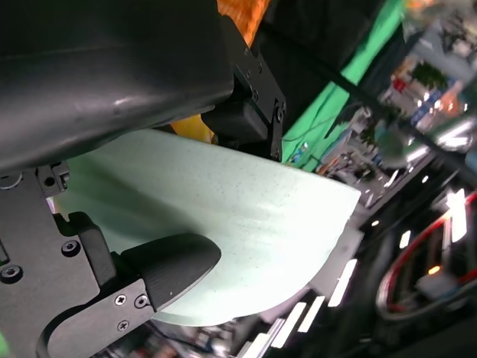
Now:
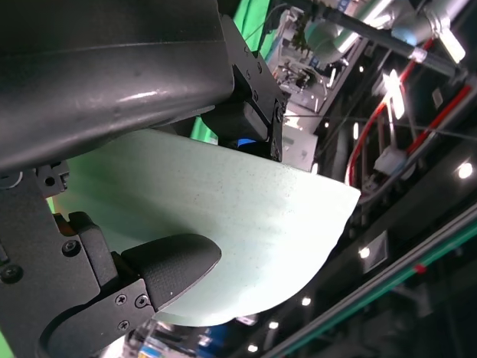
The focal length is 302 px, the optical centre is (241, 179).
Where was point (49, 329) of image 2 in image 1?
on the gripper
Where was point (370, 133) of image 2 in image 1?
[421, 246]
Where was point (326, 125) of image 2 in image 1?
[375, 223]
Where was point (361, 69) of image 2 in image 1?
[425, 179]
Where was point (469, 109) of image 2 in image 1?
out of view
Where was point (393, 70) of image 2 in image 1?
[462, 189]
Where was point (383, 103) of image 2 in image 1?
[442, 220]
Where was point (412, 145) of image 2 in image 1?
[467, 274]
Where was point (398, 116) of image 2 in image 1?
[455, 239]
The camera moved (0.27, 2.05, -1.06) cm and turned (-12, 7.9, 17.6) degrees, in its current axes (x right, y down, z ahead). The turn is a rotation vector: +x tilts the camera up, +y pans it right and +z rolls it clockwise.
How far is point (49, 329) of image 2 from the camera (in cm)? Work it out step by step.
In image 1: it moves with the camera, so can't triangulate
Estimated depth ≈ 6.2 cm
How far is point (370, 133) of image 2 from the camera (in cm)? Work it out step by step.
In image 1: (421, 246)
Lens distortion: small
Corrected for the turn = (421, 246) rotated by (12, -7.9, -17.6) degrees = (370, 133)
Disparity in x = 370 − 370 = 0 px, too small to triangulate
Estimated depth ≈ 519.1 cm
